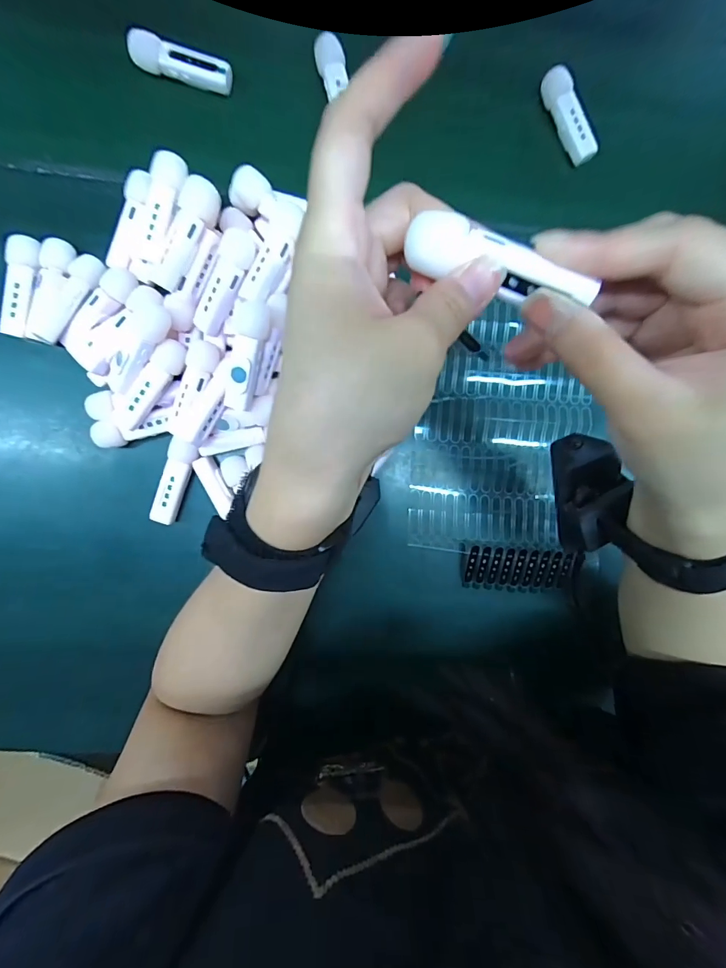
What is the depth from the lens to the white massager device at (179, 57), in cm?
28.2
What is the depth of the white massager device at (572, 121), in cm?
30.4
